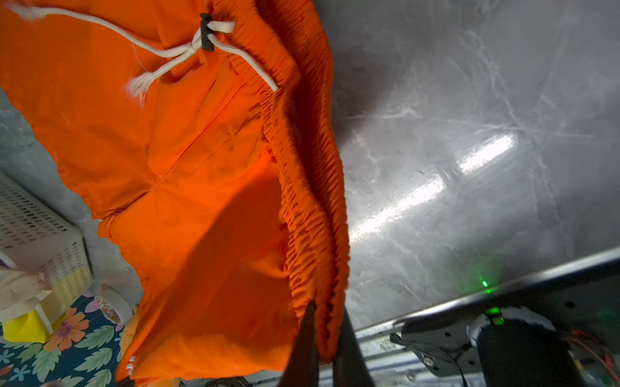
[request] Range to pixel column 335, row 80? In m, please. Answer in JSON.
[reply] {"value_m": 0.174}
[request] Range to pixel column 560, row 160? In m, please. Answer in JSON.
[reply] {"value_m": 0.146}
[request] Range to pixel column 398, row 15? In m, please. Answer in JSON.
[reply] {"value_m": 0.145}
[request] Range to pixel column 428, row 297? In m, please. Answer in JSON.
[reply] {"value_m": 0.226}
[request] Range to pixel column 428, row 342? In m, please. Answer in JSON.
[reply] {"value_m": 0.223}
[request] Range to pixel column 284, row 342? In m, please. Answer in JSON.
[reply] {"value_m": 0.140}
